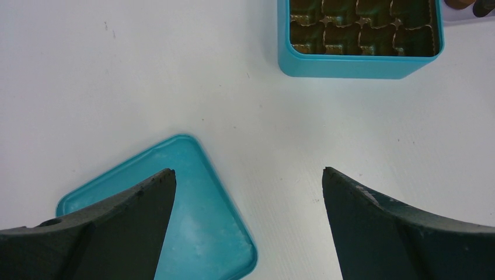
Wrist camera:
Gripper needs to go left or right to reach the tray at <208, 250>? Measured against the claw, the tray at <208, 250> lies left.
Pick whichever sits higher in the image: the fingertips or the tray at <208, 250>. In the image, the fingertips appear higher than the tray at <208, 250>.
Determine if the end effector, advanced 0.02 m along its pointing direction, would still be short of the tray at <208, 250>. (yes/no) No.
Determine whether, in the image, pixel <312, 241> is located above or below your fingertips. Pixel <312, 241> appears below the fingertips in the image.
